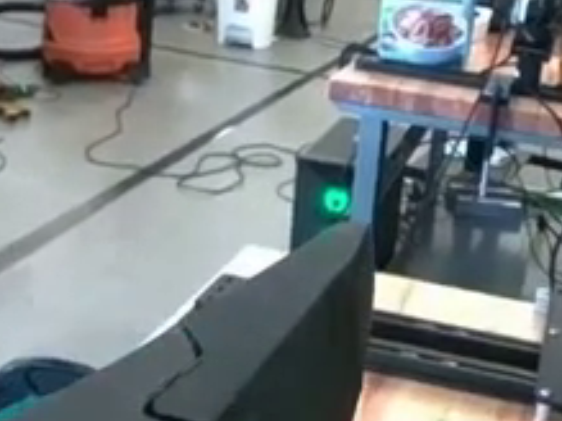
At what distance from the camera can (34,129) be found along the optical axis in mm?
3999

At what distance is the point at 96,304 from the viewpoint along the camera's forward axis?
2647 millimetres

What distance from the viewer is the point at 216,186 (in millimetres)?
3553

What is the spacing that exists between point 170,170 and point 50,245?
78.3cm

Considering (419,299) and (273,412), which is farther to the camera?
(419,299)

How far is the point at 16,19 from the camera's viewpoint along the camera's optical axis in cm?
519.8

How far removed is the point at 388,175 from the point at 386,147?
0.242m

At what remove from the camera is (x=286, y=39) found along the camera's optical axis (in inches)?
239.48

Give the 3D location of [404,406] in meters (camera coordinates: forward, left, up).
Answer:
(0.713, -0.104, -0.164)

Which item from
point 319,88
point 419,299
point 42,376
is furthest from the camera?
point 319,88

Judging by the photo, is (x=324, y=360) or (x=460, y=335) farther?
(x=460, y=335)

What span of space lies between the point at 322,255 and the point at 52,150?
3.841 metres

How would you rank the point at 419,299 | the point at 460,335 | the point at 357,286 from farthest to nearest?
the point at 419,299 → the point at 460,335 → the point at 357,286

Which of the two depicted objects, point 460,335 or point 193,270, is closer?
point 460,335

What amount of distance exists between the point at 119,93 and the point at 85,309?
2.213 m

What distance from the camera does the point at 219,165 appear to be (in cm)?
373.8

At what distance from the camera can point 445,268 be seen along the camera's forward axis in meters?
2.567

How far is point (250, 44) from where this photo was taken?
5.803 metres

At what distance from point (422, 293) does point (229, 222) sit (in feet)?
7.689

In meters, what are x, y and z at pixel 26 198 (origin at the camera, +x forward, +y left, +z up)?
(3.317, 0.884, 0.054)

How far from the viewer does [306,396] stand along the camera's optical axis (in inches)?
3.25

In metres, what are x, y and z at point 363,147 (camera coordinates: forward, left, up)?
(1.853, -0.182, 0.138)

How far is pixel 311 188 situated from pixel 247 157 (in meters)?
1.453
